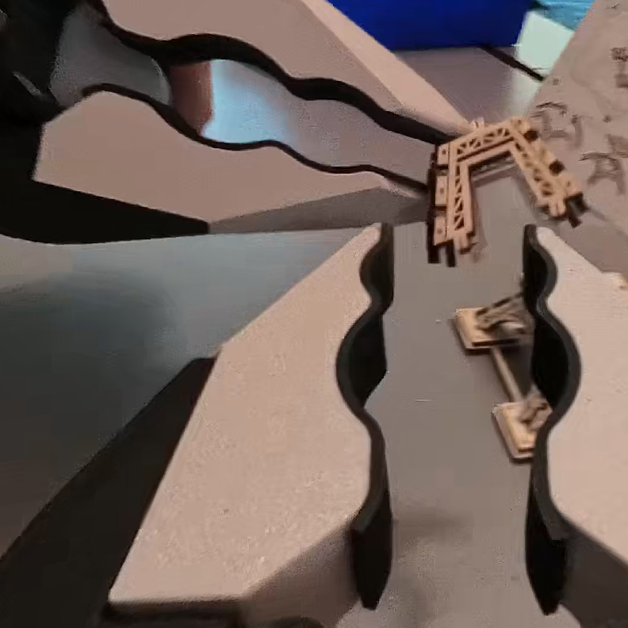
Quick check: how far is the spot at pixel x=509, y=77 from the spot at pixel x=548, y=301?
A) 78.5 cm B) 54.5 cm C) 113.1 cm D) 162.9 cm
B
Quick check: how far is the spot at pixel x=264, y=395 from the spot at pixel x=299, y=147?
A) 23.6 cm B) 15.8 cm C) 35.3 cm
C
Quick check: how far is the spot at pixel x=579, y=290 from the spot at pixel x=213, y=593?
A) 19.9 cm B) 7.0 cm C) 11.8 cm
B
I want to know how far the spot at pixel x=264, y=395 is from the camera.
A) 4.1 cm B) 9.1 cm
B
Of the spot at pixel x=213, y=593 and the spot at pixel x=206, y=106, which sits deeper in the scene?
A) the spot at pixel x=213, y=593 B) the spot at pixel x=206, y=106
B
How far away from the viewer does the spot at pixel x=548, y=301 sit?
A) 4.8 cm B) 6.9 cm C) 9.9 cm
C
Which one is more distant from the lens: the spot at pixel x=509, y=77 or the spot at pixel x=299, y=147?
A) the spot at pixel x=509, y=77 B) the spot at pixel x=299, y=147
A
